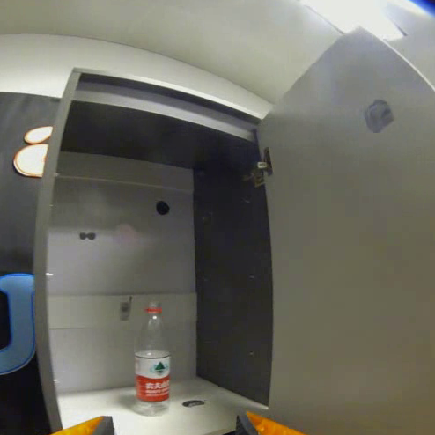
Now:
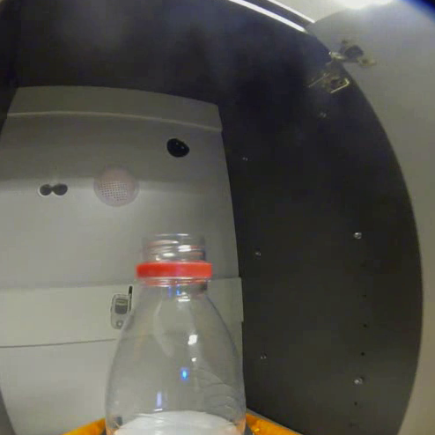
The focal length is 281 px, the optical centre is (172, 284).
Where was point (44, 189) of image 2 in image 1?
[81, 235]
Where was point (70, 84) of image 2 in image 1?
[94, 157]
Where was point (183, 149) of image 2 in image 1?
[166, 208]
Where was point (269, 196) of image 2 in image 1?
[215, 245]
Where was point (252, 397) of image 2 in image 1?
[199, 366]
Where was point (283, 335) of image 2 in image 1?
[219, 327]
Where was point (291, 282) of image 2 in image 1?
[223, 296]
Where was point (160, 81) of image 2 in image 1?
[155, 159]
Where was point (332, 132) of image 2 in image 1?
[250, 212]
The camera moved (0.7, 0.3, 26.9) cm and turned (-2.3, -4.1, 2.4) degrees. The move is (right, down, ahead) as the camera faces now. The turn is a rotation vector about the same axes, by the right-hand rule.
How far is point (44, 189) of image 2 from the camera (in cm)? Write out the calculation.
Match in image 1: (81, 235)
Lens distortion: too large to triangulate
Depth by eye ~ 32.2 cm
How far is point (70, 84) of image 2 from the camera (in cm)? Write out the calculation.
Match in image 1: (94, 157)
Lens distortion: too large to triangulate
Depth by eye ~ 32.3 cm
